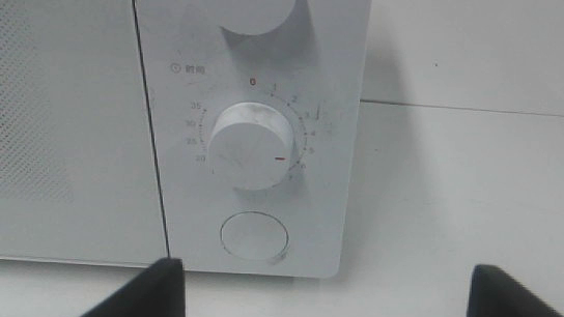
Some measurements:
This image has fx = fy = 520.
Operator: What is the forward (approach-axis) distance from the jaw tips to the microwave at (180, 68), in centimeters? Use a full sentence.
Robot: Ignoring sideways offset, the microwave at (180, 68) is ahead of the fingertips along the gripper's axis by 12.0 cm.
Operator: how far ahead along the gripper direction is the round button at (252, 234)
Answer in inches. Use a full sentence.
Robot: The gripper's remaining advance to be level with the round button at (252, 234) is 5.5 in.
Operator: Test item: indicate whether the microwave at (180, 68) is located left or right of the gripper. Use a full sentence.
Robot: In this image, the microwave at (180, 68) sits on the gripper's left.
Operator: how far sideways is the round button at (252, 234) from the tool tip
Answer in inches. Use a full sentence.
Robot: The left/right gap between the gripper fingers and the round button at (252, 234) measures 1.5 in left.
